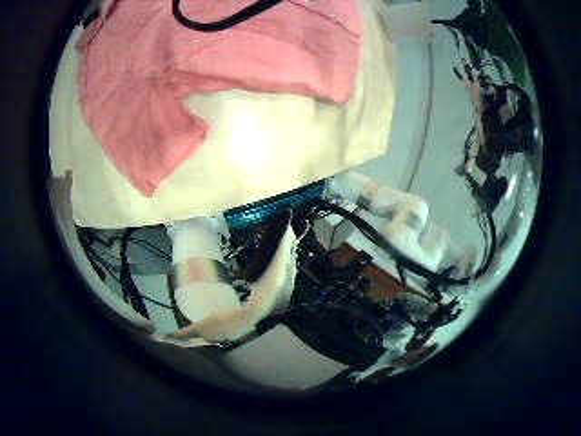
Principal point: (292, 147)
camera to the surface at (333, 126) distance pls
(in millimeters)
The camera is 331 millimeters from the surface at (333, 126).

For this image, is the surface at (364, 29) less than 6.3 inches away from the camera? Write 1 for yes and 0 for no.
0

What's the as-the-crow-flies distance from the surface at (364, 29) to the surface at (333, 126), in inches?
About 13.2 inches, straight-line.

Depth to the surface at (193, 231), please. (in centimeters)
18.0 centimeters or so.

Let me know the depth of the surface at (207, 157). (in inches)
Depth: 7.4 inches.

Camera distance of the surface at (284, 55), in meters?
Maybe 0.200 meters.

